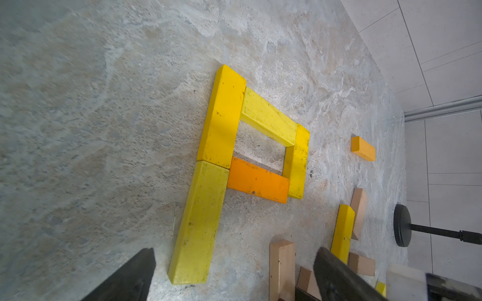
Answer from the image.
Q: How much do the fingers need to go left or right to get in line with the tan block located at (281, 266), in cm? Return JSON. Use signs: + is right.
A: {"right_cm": 5.2}
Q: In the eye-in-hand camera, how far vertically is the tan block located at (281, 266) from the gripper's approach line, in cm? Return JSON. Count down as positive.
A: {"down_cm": 9.4}
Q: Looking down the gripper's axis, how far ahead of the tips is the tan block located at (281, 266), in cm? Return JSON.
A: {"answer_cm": 5.2}
